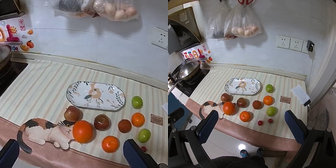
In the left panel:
In camera coordinates, the oval patterned plate @ x=96, y=96 has a depth of 606 mm.
Physically, the oval patterned plate @ x=96, y=96 is about 285 mm in length.
